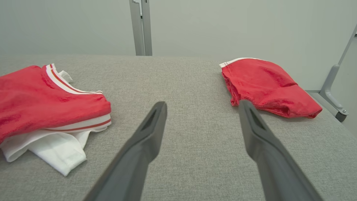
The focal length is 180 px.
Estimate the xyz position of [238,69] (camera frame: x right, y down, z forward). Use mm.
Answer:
(123, -65, 368)

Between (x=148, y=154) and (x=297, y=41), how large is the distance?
963 mm

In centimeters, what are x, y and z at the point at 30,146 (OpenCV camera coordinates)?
(-18.4, 5.7, 24.0)

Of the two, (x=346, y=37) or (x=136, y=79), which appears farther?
(x=346, y=37)

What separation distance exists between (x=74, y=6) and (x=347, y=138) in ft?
3.048

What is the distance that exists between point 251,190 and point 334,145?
0.167 meters

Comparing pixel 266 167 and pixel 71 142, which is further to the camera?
pixel 71 142

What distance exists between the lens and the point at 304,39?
31.09 inches

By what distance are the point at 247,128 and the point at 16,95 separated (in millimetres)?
300

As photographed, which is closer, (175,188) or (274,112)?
(175,188)

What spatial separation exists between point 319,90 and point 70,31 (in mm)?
1286

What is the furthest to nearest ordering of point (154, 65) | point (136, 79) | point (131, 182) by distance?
point (154, 65)
point (136, 79)
point (131, 182)

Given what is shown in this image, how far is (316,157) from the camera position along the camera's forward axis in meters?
0.240

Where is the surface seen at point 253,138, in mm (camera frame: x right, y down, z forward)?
(33, 17, 80)

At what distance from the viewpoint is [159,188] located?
8.24 inches

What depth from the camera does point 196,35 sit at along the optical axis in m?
0.799

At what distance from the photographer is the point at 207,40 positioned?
0.808 m

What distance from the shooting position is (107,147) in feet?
0.806

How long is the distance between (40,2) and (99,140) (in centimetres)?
76.9

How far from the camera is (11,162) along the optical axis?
22.8 cm

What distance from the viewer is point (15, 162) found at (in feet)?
0.748

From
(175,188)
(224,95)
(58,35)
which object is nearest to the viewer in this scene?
(175,188)

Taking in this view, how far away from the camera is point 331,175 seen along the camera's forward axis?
220mm
